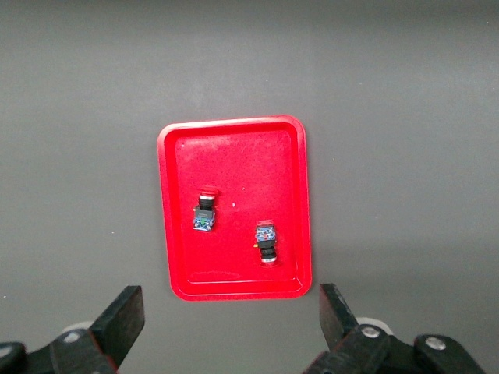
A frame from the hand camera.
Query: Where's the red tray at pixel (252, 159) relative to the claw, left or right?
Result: right
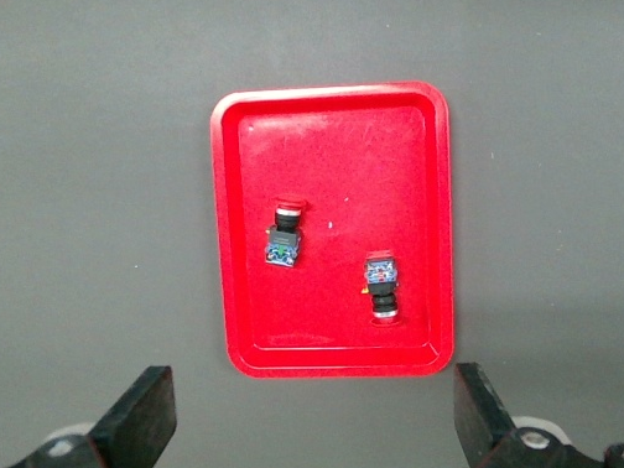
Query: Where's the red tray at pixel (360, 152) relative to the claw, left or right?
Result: right
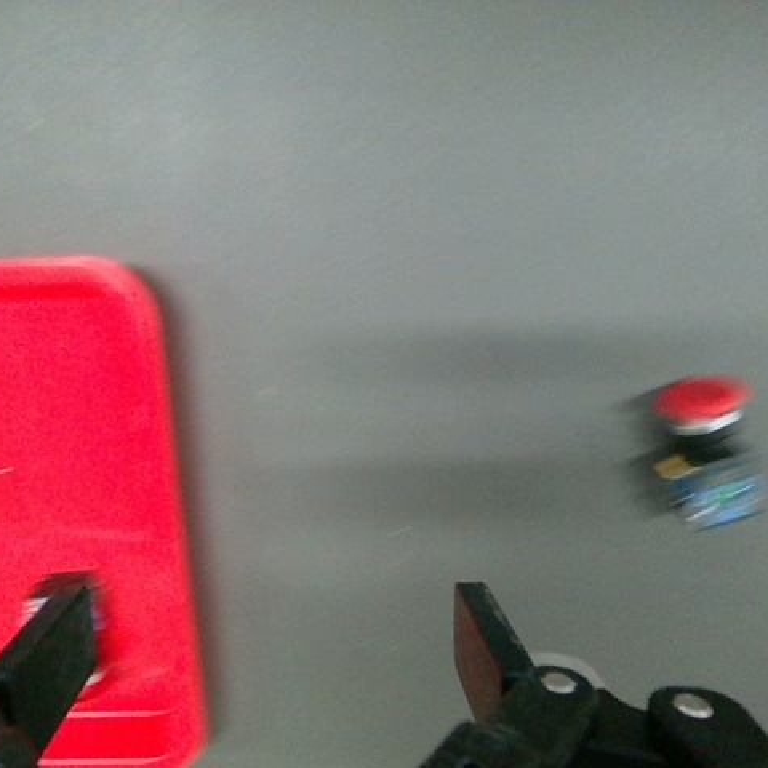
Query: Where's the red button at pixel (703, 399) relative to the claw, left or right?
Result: right
